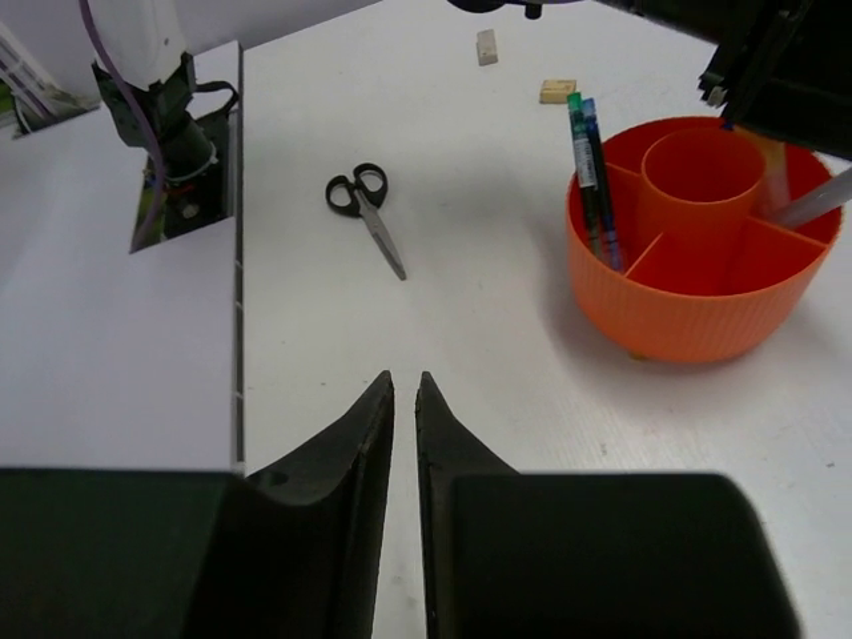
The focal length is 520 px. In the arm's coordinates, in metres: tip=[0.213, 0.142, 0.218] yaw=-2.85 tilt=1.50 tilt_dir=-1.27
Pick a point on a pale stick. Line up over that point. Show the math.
Pale stick: pixel (815, 200)
Spot straight below the gripper: (484, 546)
Offset right in the image ≈ 0.198 m
Offset up in the image ≈ 0.143 m
Image right, in the arm's axes = (cos(yaw), sin(yaw)) = (cos(-2.85), sin(-2.85)) = (-0.958, -0.287)
Image up, in the arm's axes = (-sin(yaw), cos(yaw)) = (0.287, -0.958)
Move = offset right * image right + offset up * image up = 0.198 * (-0.958, -0.287) + 0.143 * (0.287, -0.958) = (-0.149, -0.194) m
Goal = tip + move = (0.213, 0.142) + (-0.149, -0.194) = (0.064, -0.052) m
Length of the move = sqrt((-0.149)^2 + (-0.194)^2) = 0.245 m
Lined up before the move (within 0.02 m)? 0.245 >= 0.02, so no
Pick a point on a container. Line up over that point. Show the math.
Container: pixel (699, 285)
Spot straight below the gripper: (484, 546)
Offset right in the image ≈ 0.151 m
Offset up in the image ≈ 0.138 m
Image right, in the arm's axes = (cos(yaw), sin(yaw)) = (cos(-2.85), sin(-2.85)) = (-0.958, -0.287)
Image up, in the arm's axes = (-sin(yaw), cos(yaw)) = (0.287, -0.958)
Move = offset right * image right + offset up * image up = 0.151 * (-0.958, -0.287) + 0.138 * (0.287, -0.958) = (-0.105, -0.176) m
Goal = tip + move = (0.213, 0.142) + (-0.105, -0.176) = (0.108, -0.034) m
Length of the move = sqrt((-0.105)^2 + (-0.176)^2) = 0.205 m
Lined up before the move (within 0.02 m)? 0.205 >= 0.02, so no
